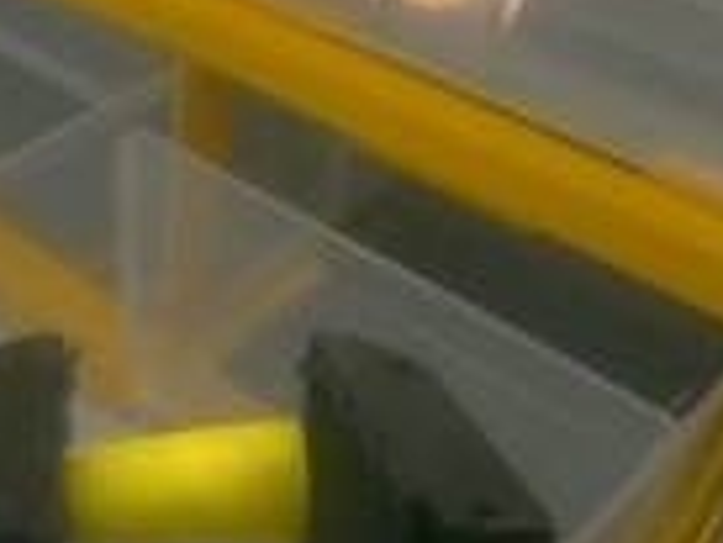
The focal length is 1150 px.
Query: So which is further, the spot at pixel (34, 92) or the yellow earplug at (182, 492)?
Result: the spot at pixel (34, 92)
Query: So which is further, the spot at pixel (482, 155) or the spot at pixel (240, 134)?
Result: the spot at pixel (240, 134)
Query: So which is further, the spot at pixel (387, 419) or the spot at pixel (345, 313)?
Result: the spot at pixel (345, 313)
Query: So which is further, the spot at pixel (635, 139) or the spot at pixel (192, 324)?
Result: the spot at pixel (192, 324)
